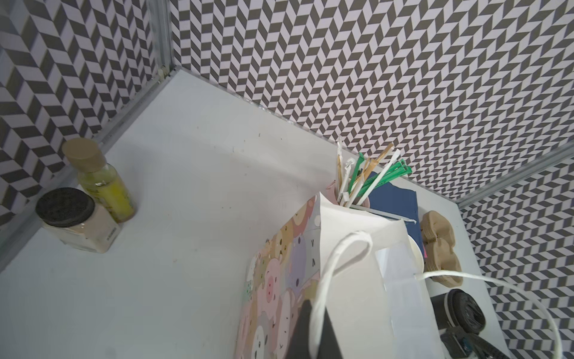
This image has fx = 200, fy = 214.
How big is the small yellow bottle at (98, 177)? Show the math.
True size ≈ 14.1 cm
Edge pixels: (70, 139), (128, 219)
Size in the image = √((128 − 70)² + (219 − 139)²) = 99 px
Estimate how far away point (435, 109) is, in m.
0.590
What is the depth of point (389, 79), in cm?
53.7
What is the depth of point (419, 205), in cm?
74.7
